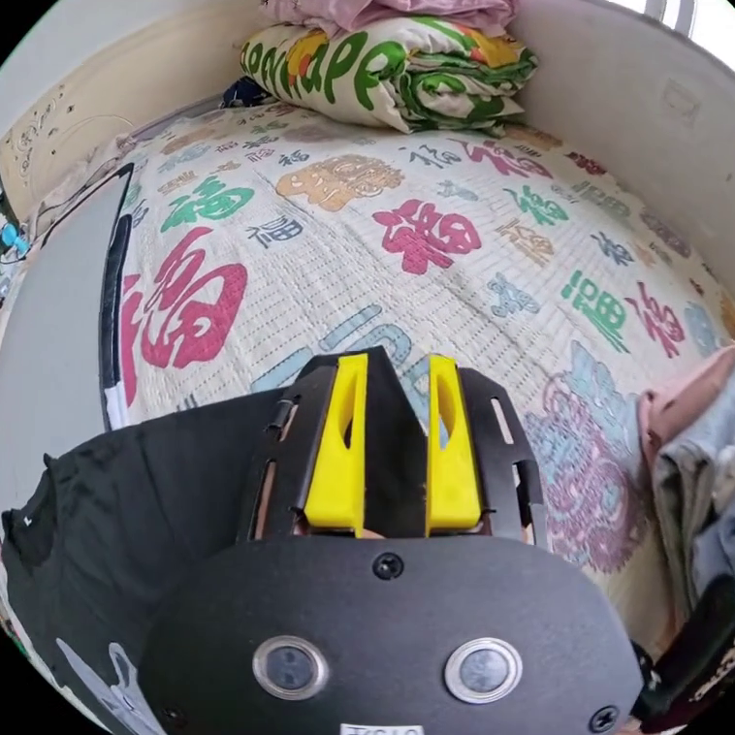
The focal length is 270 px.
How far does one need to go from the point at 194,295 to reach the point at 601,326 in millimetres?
622

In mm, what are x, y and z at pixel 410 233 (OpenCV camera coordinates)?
(66, -214, 399)

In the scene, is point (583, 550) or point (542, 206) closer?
point (583, 550)

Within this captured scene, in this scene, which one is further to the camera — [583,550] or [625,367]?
[625,367]

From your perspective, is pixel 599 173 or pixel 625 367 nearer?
pixel 625 367

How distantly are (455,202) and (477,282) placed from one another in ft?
0.727

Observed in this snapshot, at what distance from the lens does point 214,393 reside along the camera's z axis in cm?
28.5

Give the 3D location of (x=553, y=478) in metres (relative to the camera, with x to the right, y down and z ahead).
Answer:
(0.195, 0.123, 0.236)

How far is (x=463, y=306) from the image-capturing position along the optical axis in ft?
1.096

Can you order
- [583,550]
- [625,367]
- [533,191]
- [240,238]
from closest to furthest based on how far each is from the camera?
[583,550] → [625,367] → [240,238] → [533,191]

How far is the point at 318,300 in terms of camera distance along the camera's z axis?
0.340 meters

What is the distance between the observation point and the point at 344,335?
31.6 centimetres

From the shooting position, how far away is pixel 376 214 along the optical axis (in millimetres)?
423

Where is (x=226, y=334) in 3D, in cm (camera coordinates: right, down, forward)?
(-17.8, -4.0, 31.8)

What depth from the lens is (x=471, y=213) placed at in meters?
0.432

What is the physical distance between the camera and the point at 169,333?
321 mm

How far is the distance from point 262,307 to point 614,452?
485 millimetres

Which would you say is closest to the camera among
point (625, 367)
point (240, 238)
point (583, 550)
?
point (583, 550)

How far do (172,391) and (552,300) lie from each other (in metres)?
0.534

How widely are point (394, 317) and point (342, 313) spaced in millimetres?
63

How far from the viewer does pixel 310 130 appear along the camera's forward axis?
2.131 feet

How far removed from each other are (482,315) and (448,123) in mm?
801

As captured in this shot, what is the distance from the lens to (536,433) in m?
0.259
